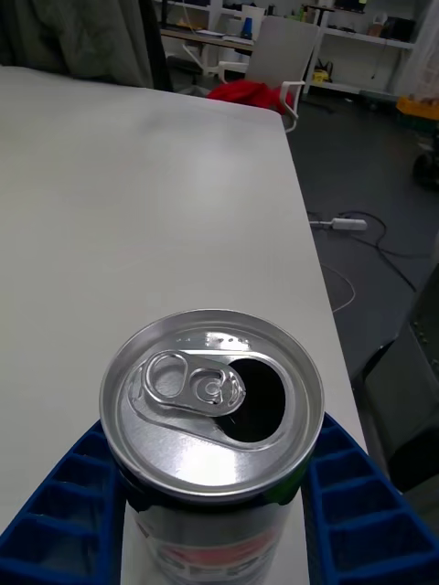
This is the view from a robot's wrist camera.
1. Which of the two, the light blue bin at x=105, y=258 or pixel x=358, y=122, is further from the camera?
I don't see any light blue bin in this image.
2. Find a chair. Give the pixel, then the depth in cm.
x=274, y=54, 229 cm
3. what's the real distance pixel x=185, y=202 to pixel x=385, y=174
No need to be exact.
about 316 cm
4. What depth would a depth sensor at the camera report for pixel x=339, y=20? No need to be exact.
about 458 cm
